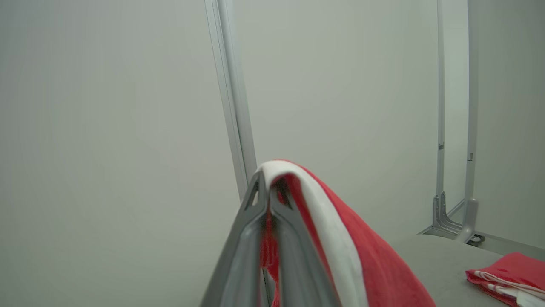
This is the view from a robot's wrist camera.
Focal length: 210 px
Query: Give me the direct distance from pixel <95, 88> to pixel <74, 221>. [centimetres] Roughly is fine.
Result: 27 centimetres
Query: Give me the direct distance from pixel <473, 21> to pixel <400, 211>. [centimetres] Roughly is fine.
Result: 82 centimetres
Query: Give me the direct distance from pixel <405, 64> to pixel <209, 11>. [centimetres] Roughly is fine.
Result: 76 centimetres
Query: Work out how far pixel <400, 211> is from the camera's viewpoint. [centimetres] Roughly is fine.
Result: 95 centimetres
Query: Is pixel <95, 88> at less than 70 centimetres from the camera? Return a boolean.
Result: True
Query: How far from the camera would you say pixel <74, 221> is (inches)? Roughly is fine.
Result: 16 inches
